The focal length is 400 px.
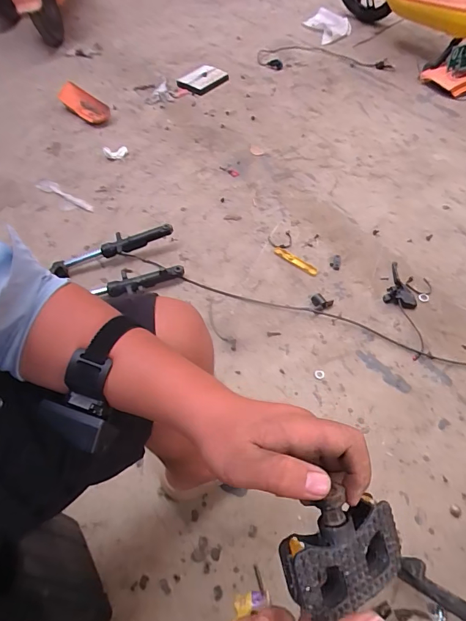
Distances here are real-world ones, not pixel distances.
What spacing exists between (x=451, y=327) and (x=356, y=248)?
13.97 inches

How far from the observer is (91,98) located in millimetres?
1621

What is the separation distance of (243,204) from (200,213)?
0.519 ft

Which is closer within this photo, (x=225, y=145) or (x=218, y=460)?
(x=218, y=460)

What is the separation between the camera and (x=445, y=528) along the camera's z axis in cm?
80.1

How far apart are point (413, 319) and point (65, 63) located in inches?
75.33

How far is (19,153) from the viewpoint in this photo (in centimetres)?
159.2

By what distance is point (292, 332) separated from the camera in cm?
107.2

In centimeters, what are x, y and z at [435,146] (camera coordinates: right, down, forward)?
(77.6, -63.0, 153.3)

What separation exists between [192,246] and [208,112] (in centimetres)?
72.8

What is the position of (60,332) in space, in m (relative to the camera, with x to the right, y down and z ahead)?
(-0.160, 0.021, 0.370)

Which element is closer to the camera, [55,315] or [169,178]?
[55,315]

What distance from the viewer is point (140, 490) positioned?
34.34 inches

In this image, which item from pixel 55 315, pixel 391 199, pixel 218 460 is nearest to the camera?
pixel 218 460

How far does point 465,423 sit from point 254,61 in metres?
1.76

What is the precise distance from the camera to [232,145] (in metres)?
1.58

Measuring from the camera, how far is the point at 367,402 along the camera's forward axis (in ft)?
3.10

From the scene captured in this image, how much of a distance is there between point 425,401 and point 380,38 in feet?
6.97

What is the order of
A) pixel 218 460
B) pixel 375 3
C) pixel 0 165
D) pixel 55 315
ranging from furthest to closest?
pixel 375 3 → pixel 0 165 → pixel 55 315 → pixel 218 460

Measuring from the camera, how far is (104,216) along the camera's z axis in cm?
138.0

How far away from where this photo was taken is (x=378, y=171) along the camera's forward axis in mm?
1470

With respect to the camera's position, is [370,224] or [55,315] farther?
[370,224]

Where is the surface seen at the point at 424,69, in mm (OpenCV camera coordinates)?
(867, -1094, 1811)
